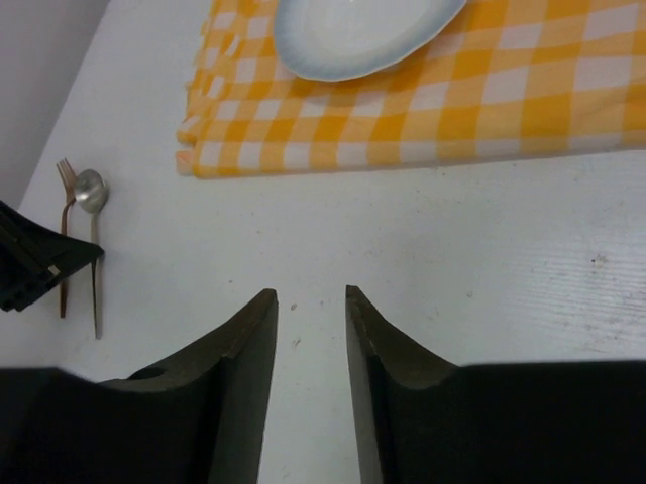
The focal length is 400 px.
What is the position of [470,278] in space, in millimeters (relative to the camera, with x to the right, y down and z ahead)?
(91, 21, 248)

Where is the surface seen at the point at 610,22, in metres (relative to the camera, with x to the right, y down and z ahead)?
(0.172, -0.134, 0.238)

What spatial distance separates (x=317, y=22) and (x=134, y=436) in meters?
0.385

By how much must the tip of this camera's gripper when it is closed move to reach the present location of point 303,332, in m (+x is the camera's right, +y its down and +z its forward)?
(-0.011, 0.045, 0.144)

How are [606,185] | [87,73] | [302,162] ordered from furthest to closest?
1. [87,73]
2. [302,162]
3. [606,185]

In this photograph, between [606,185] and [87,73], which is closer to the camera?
[606,185]

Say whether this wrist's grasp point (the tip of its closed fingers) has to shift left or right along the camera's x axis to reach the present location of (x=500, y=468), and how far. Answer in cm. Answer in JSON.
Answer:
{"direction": "right", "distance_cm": 1.8}

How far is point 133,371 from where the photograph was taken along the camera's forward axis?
1.202 feet

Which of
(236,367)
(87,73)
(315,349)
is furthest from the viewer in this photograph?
(87,73)

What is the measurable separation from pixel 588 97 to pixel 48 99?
78.2 centimetres

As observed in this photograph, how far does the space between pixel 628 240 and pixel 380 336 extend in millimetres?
194

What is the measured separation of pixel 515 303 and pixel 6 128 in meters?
0.765

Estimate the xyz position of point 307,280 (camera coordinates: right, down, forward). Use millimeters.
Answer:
(-13, 27, 305)

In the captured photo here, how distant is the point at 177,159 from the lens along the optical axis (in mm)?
408

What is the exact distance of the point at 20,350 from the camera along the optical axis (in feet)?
1.540

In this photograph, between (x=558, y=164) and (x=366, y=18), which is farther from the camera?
(x=366, y=18)

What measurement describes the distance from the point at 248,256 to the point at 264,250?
1.7 cm

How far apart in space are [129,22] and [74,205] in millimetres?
305

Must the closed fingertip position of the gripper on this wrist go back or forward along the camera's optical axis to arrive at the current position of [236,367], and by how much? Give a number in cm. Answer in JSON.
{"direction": "back", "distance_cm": 7.2}

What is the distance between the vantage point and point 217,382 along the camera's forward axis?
0.216ft

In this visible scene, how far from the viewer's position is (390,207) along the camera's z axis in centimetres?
29.0

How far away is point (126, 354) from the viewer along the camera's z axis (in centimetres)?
37.8

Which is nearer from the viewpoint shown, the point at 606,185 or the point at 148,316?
the point at 606,185

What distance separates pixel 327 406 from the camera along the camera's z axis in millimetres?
266

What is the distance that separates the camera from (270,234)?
33.7cm

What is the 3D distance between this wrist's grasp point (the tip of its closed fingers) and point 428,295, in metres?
0.130

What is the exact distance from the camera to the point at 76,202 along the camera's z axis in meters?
0.512
